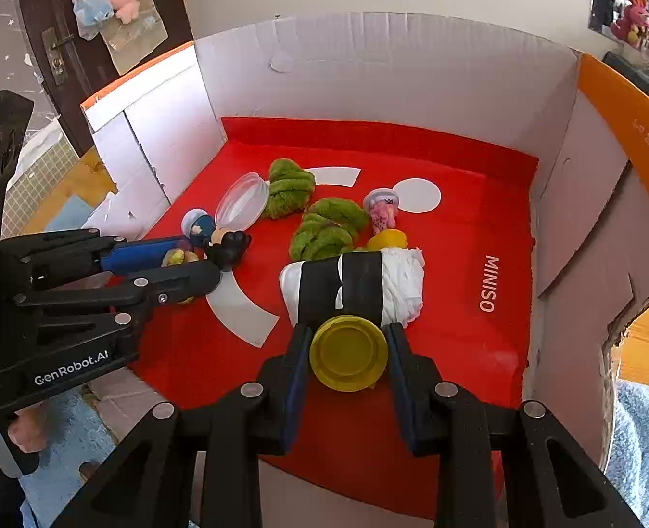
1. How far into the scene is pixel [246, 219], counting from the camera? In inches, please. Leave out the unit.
6.8
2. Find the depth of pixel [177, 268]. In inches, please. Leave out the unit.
5.3
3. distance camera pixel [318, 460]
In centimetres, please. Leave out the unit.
9.9
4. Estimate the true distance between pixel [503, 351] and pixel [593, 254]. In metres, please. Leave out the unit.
0.059
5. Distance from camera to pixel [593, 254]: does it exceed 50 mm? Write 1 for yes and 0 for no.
1
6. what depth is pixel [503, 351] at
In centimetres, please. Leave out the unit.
11.2
